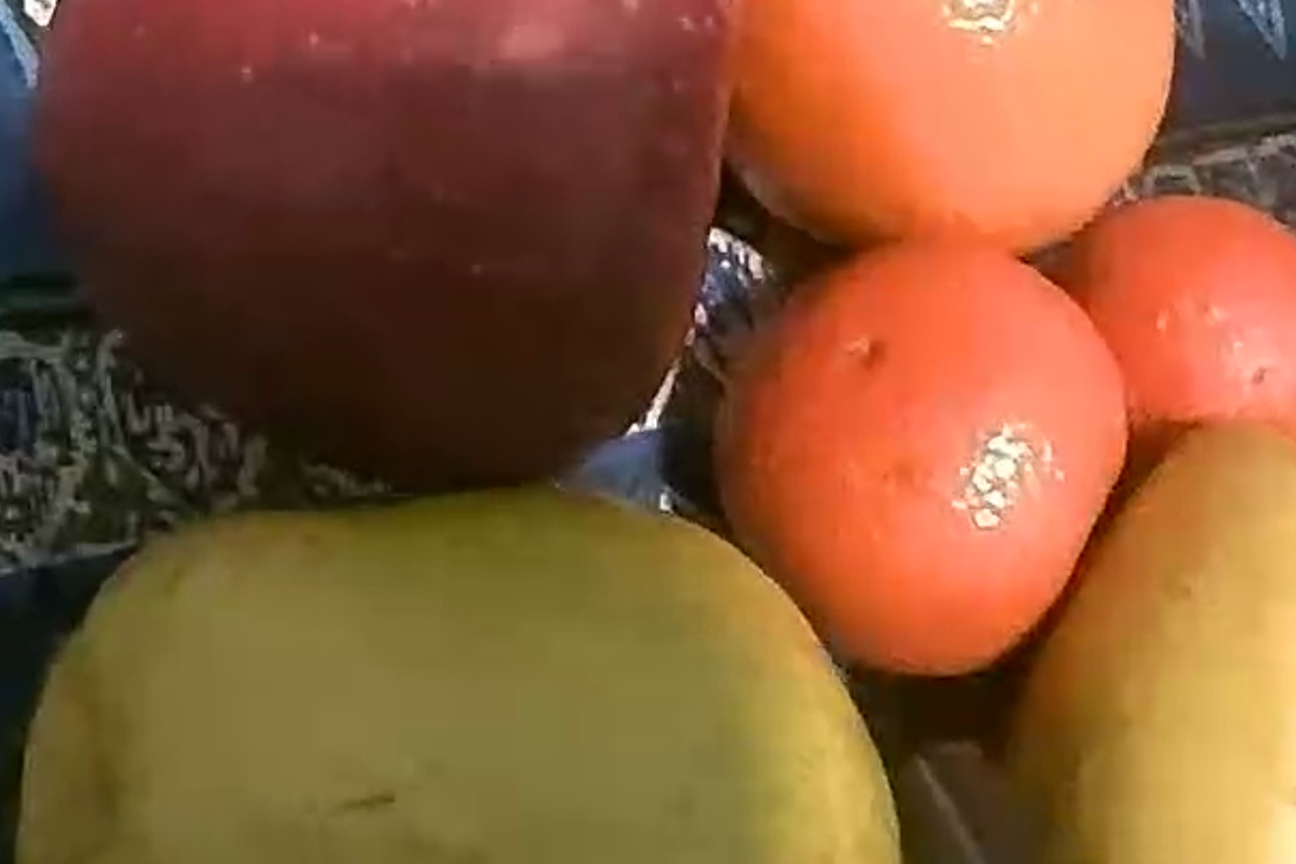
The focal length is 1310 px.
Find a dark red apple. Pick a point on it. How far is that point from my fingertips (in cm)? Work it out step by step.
Where the fingertips would meet: at (479, 755), depth ≈ 13.1 cm
Dark red apple: at (388, 45), depth ≈ 9.1 cm
Ahead = object depth − fingertip depth = 9.1 − 13.1 = -4.0 cm
Right of the fingertips ≈ -0.6 cm
Down from the fingertips ≈ -6.1 cm
Straight-line distance = √(ahead² + right² + down²) = √((-4.0)² + (-0.6)² + (-6.1)²) = 7.3 cm
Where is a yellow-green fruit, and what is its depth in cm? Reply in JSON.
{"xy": [460, 845], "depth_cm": 7.6}
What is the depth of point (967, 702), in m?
0.14
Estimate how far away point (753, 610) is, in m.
0.09
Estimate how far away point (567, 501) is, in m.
0.10
